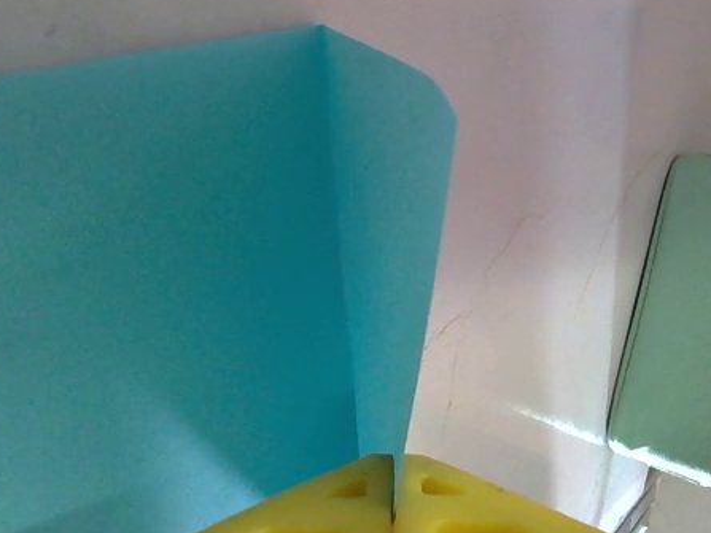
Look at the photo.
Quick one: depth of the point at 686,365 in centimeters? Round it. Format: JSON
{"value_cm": 40}
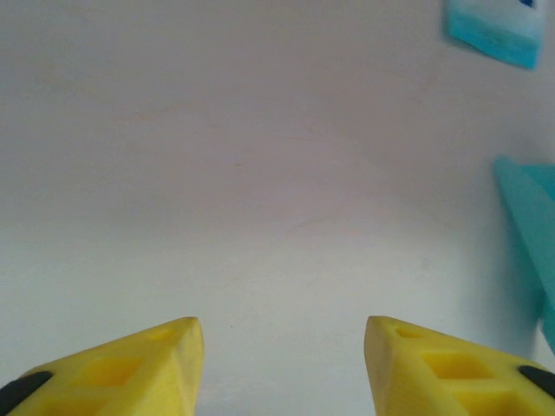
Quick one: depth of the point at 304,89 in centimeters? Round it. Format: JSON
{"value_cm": 19}
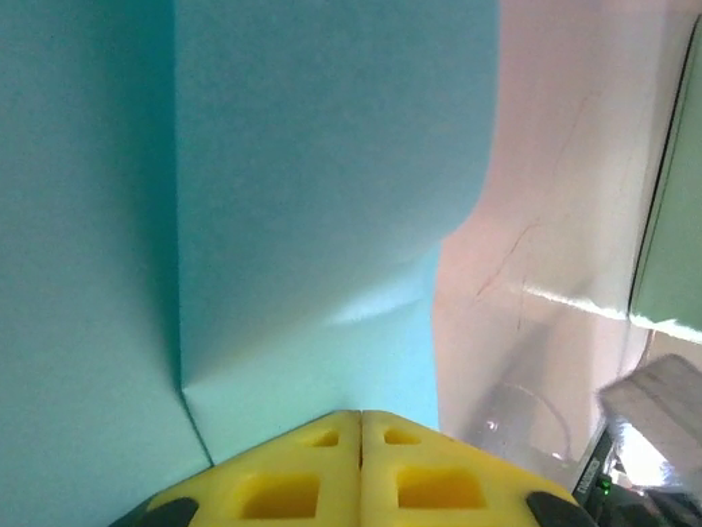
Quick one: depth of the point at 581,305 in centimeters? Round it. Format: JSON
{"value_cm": 25}
